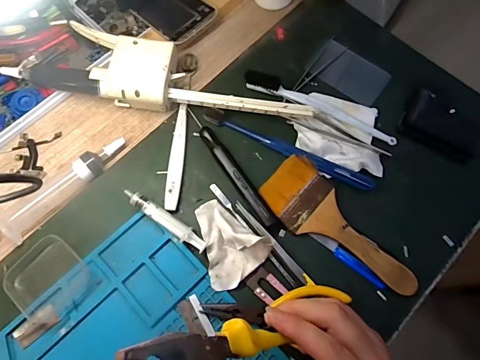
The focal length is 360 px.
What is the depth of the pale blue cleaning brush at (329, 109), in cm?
38.9
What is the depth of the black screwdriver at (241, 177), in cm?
36.7
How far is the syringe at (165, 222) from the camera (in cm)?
34.5
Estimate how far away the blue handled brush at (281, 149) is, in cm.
37.4
